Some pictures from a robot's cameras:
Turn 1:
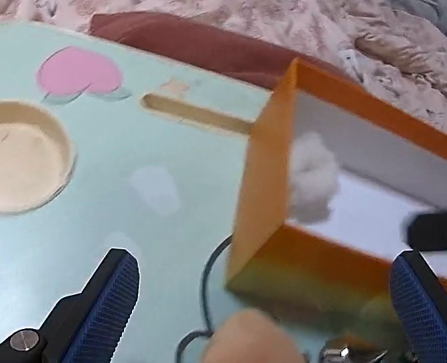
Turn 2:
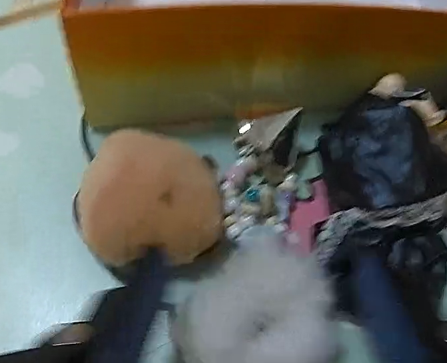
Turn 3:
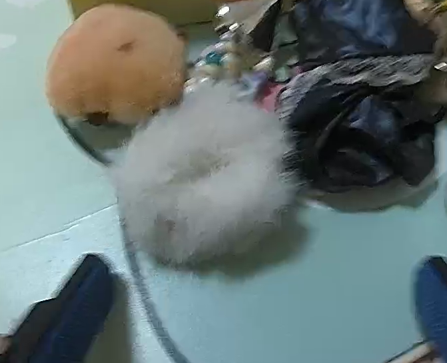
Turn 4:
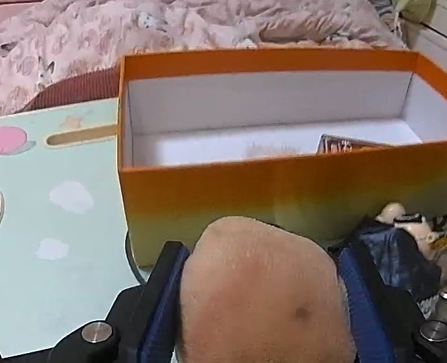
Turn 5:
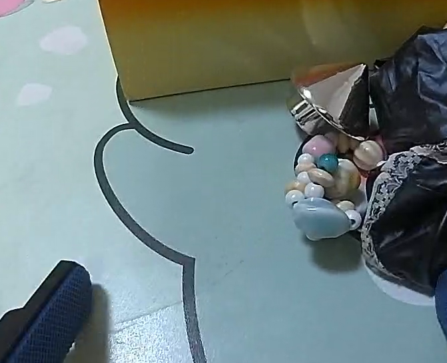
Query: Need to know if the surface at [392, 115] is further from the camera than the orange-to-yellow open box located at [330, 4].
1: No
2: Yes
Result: 1: No
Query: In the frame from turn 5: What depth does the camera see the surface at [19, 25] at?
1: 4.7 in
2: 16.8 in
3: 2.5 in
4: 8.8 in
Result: 4: 8.8 in
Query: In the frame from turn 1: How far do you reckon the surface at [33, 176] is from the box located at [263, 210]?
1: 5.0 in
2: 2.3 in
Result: 1: 5.0 in
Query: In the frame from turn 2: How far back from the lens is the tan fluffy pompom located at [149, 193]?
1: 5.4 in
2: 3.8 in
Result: 1: 5.4 in
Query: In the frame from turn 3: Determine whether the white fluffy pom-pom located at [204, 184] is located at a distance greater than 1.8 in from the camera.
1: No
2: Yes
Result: 2: Yes
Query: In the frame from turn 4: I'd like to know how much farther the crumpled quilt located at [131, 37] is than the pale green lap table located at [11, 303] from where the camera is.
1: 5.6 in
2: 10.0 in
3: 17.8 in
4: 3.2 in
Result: 3: 17.8 in
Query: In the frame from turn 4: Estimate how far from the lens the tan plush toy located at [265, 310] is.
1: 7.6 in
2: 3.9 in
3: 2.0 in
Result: 2: 3.9 in
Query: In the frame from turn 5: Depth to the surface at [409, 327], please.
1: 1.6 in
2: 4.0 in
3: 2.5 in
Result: 2: 4.0 in
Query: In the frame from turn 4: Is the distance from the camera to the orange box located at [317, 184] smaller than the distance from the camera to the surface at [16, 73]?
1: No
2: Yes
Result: 2: Yes
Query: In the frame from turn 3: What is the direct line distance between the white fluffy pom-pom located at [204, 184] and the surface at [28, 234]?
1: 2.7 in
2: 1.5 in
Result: 1: 2.7 in
